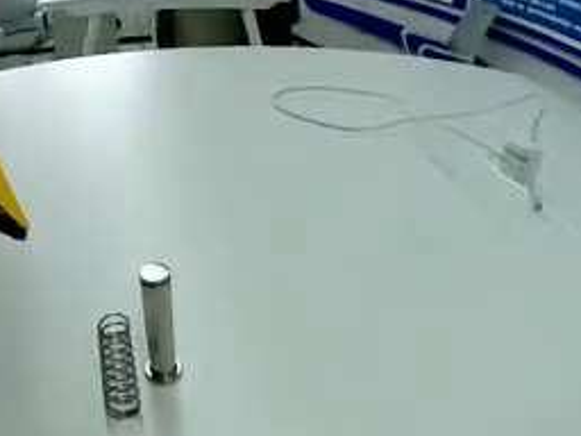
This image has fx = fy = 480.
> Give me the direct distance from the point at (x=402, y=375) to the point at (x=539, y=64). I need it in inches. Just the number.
99.8
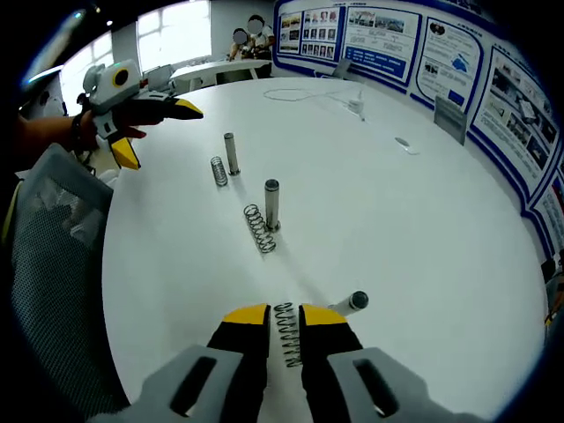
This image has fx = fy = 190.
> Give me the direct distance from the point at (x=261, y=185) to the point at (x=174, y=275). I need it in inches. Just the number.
5.7
